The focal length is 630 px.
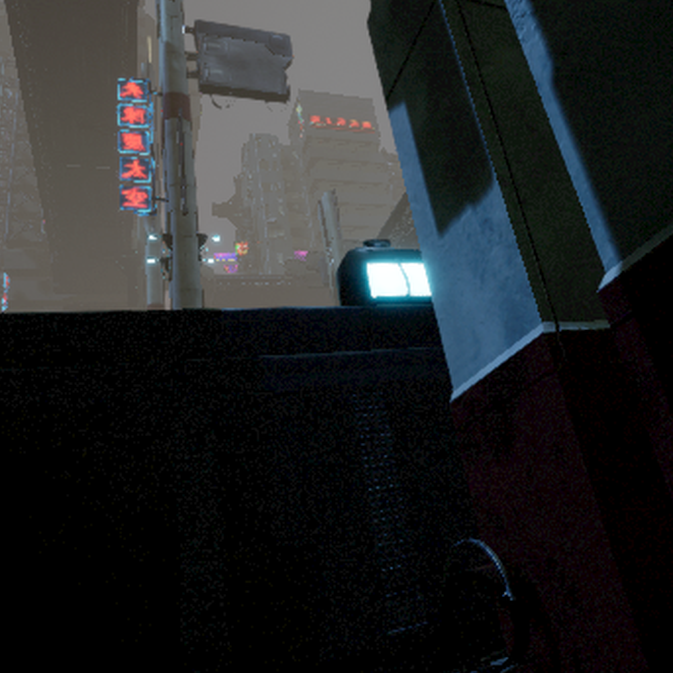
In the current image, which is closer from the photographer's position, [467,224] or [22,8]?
[467,224]

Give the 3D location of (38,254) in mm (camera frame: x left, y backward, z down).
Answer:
(26061, -59562, -7774)

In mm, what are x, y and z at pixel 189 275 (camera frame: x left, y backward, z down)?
(4011, -18286, -1826)

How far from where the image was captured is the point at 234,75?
23530 mm

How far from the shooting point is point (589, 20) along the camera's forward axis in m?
1.88

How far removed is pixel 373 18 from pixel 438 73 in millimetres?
1021

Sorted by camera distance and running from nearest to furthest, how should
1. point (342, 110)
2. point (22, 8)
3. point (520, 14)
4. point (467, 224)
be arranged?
point (520, 14)
point (467, 224)
point (22, 8)
point (342, 110)

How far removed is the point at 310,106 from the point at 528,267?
75774 mm

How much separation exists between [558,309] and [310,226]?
2684 inches

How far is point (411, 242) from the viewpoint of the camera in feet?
111

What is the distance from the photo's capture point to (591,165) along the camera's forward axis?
1912 mm

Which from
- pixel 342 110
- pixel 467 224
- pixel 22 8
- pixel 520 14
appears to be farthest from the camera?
pixel 342 110

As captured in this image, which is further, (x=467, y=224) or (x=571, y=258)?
(x=467, y=224)

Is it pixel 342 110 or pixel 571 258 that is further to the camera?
pixel 342 110

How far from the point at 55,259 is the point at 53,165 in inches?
497

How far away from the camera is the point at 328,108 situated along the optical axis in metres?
73.6

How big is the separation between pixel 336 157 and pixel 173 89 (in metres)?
52.1

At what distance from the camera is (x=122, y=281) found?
57.6 metres

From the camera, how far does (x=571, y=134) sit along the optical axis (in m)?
1.99

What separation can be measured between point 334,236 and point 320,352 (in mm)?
36293

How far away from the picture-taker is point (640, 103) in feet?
5.57

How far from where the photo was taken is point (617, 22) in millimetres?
1764

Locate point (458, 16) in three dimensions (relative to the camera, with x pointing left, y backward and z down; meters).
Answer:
(-0.58, -2.81, -1.52)
